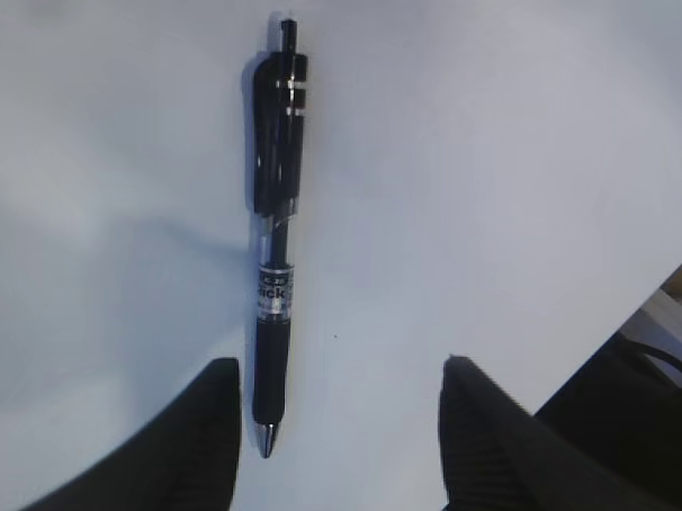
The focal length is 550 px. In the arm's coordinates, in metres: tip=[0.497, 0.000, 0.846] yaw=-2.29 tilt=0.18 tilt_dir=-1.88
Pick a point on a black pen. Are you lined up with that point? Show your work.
Black pen: at (279, 78)
Going straight down, the gripper lands at: (304, 281)
Offset right in the picture ≈ -0.008 m
Offset up in the picture ≈ 0.066 m
Picture right, in the arm's axes = (cos(yaw), sin(yaw)) = (cos(-2.29), sin(-2.29)) = (-0.659, -0.752)
Picture up, in the arm's axes = (-sin(yaw), cos(yaw)) = (0.752, -0.659)
Move = offset right · picture right + offset up · picture up = -0.008 · (-0.659, -0.752) + 0.066 · (0.752, -0.659) = (0.055, -0.037) m
Goal = tip + move = (0.497, 0.000) + (0.055, -0.037) = (0.552, -0.037) m
Distance to move = √(0.055² + (-0.037)²) = 0.066 m
Lined up (within 0.02 m)? 0.066 ≥ 0.02, so no
